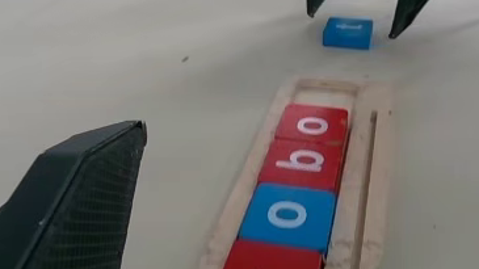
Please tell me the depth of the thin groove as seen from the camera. 26.6 centimeters
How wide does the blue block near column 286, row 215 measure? 3.3 centimeters
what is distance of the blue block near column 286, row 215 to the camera 19.7 centimeters
